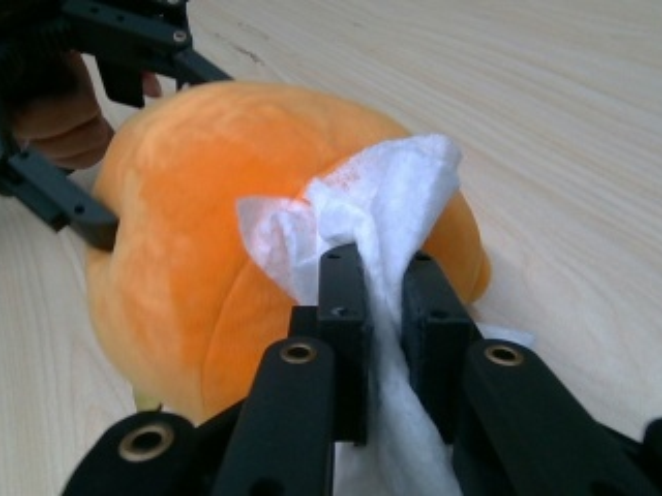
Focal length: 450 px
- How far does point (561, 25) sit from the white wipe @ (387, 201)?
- 272 millimeters
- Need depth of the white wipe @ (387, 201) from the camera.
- 104 millimeters
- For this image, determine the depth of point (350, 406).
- 77 millimeters
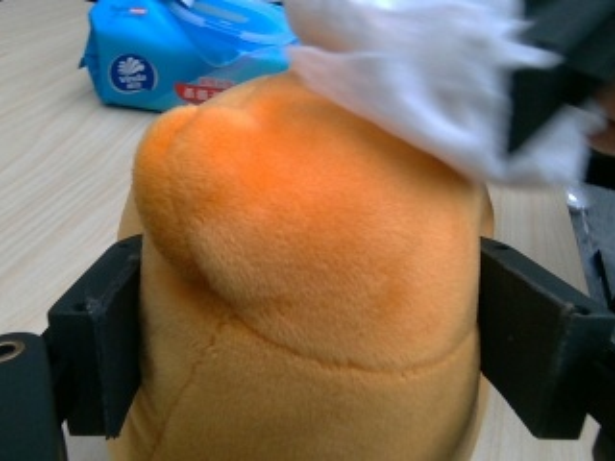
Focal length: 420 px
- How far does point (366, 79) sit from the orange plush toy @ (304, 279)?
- 36 millimeters
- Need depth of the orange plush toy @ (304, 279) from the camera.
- 63 millimeters
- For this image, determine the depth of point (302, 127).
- 68 millimeters
